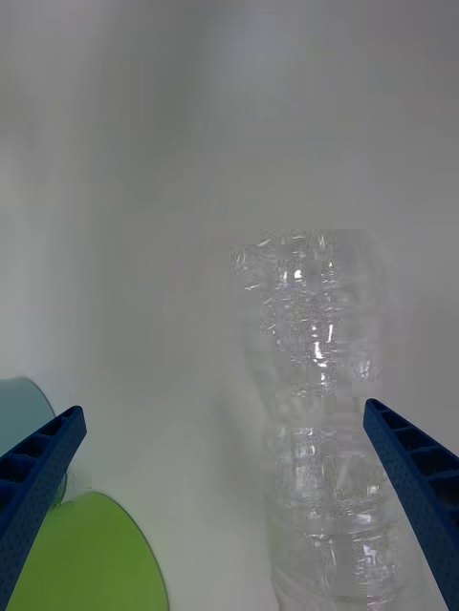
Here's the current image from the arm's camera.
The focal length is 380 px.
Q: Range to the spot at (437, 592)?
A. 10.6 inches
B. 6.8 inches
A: B. 6.8 inches
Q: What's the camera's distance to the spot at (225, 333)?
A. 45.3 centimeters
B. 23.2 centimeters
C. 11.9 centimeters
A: B. 23.2 centimeters
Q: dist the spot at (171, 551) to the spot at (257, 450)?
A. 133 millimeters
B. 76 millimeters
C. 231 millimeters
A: A. 133 millimeters
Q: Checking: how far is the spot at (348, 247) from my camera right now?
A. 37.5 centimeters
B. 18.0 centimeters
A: B. 18.0 centimeters
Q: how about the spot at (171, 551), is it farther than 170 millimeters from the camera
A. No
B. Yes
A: B. Yes
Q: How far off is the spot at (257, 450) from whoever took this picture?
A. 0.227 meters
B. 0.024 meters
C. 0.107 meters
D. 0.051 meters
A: A. 0.227 meters
